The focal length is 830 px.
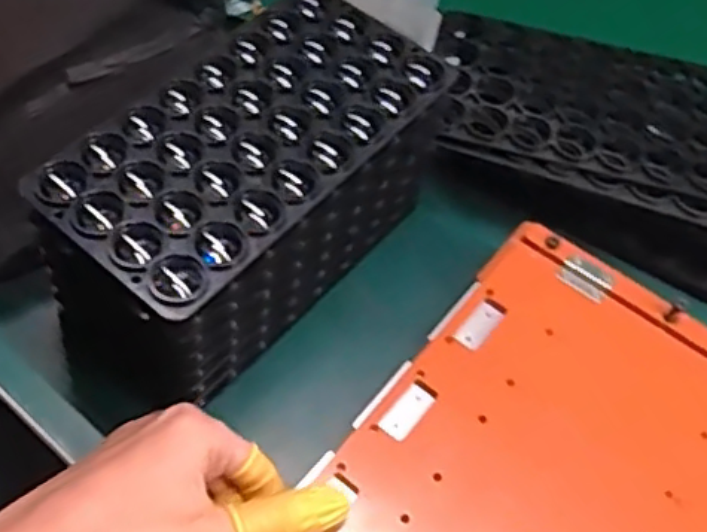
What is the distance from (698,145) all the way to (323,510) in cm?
28.7

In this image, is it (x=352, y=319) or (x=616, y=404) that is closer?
(x=616, y=404)

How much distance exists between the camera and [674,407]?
39.6cm

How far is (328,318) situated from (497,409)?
11.1cm

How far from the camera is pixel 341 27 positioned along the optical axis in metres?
0.42

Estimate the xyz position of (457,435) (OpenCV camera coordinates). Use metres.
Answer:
(0.045, 0.076, 0.375)

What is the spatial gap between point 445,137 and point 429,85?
0.06 metres

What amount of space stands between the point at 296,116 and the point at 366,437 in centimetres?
14.9

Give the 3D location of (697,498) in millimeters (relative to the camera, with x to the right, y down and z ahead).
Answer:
(146, 100, 373)

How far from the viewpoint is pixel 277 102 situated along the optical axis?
38.7 centimetres

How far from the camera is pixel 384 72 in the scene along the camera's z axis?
405mm

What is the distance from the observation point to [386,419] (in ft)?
1.24

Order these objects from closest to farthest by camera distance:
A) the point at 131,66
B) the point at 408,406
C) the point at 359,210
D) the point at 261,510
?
the point at 261,510
the point at 408,406
the point at 359,210
the point at 131,66

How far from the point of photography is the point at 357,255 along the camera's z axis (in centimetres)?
46.6

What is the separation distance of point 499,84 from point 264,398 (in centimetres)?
21.7

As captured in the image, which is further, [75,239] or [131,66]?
[131,66]

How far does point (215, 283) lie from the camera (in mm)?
328

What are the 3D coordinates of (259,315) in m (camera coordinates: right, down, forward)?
(-0.046, 0.024, 0.395)

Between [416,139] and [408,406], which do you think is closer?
[408,406]

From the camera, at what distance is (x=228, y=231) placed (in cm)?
34.4

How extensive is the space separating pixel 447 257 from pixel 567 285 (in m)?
0.08

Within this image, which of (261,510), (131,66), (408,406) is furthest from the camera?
(131,66)

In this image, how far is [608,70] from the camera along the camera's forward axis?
1.621 ft
